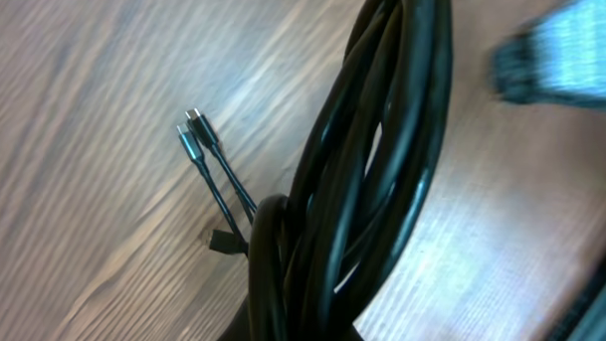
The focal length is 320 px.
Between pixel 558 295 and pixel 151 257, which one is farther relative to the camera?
pixel 558 295

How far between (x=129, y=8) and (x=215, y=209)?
0.550ft

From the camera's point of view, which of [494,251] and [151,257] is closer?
[151,257]

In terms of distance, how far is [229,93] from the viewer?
10.09 inches

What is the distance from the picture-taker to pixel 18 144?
238mm

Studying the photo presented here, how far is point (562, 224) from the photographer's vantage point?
30.6 centimetres

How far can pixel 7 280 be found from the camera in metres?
0.24

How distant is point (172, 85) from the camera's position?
0.820 feet

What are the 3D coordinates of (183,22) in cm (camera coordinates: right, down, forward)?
(-9.3, -11.5, 24.8)

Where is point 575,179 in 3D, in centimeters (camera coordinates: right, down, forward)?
(25.6, 0.8, 30.4)

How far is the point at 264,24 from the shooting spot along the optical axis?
0.26 metres

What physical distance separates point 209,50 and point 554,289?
382 millimetres

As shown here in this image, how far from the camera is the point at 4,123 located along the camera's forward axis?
0.775 feet

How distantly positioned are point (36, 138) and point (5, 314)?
13.9 centimetres

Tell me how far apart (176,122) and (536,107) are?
31.4cm

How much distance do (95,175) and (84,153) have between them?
0.02 meters

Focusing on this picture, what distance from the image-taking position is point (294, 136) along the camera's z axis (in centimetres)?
26.6

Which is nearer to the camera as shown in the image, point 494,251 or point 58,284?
point 58,284

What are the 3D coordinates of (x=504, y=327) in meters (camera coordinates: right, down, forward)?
(0.190, 0.149, 0.306)

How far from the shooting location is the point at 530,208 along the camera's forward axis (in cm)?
30.0

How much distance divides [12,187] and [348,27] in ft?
0.95
